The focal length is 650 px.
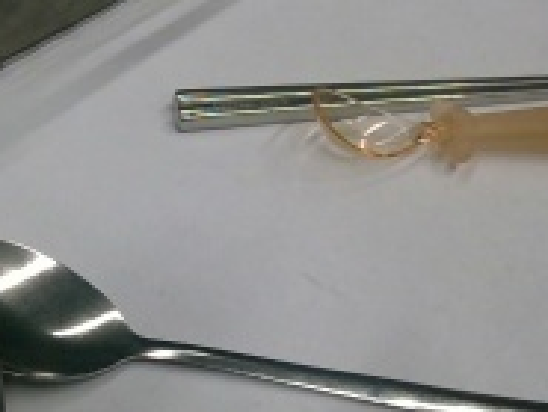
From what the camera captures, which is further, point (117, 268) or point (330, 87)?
point (330, 87)

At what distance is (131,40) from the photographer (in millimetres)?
248

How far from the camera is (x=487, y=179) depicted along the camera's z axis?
0.226 metres

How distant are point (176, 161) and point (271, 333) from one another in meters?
0.069

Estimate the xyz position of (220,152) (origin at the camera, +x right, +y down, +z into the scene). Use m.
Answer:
(-0.018, -0.017, 0.212)

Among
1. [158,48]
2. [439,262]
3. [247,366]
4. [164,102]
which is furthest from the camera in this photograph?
[158,48]

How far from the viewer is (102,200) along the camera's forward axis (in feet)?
0.619

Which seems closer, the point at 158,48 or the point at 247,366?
the point at 247,366

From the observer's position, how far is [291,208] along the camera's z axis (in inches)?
7.87

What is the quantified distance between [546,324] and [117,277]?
0.122 m

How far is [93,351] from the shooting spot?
0.148 metres

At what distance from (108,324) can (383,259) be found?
83 mm

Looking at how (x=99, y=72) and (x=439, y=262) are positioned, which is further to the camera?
(x=99, y=72)

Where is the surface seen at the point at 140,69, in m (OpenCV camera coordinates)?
(-0.049, -0.049, 0.236)

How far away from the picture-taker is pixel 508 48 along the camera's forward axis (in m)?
0.292

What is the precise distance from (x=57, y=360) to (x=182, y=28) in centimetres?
15.8

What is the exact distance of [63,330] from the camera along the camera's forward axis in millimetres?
145

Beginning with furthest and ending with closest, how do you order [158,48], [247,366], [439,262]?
[158,48]
[439,262]
[247,366]

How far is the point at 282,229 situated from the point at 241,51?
0.302ft

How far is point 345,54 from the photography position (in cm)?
26.6

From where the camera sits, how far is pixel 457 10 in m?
0.309

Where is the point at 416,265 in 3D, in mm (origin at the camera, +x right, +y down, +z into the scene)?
(42, 18, 193)
